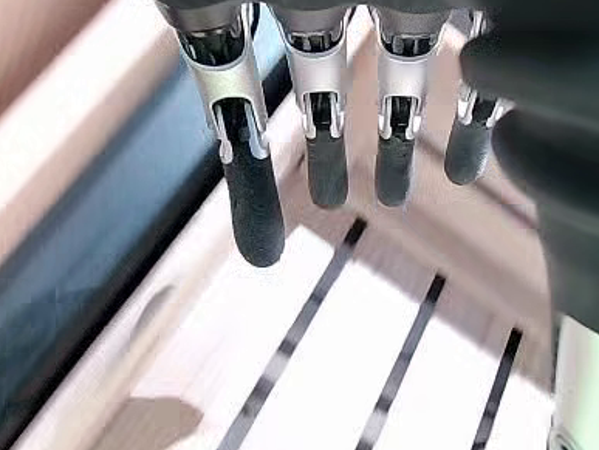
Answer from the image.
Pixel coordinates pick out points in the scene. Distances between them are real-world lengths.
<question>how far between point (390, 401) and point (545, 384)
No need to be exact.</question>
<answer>Somewhere around 0.15 m.</answer>
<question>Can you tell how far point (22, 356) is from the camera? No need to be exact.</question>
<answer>The camera is 0.18 m from point (22, 356).</answer>
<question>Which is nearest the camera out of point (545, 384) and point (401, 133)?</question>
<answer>Point (401, 133) is closer.</answer>
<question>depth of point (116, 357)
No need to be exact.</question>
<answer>Roughly 0.17 m.</answer>
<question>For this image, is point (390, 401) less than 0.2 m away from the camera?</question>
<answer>No.</answer>
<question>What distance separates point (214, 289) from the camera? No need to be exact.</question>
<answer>It's roughly 0.32 m from the lens.</answer>
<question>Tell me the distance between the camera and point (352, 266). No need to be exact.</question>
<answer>Estimated at 0.36 m.</answer>
